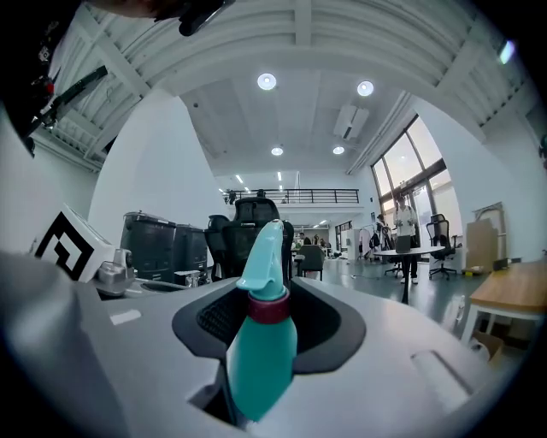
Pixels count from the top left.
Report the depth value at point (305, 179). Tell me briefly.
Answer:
That's 6.19 m.
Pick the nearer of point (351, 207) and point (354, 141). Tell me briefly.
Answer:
Point (354, 141) is closest.
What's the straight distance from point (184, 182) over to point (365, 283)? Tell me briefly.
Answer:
Close to 4.14 m.
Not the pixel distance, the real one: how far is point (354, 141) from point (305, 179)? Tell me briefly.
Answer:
About 2.80 m.
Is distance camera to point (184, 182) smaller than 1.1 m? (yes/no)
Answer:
No
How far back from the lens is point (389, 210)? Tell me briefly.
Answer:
Maybe 3.91 m.
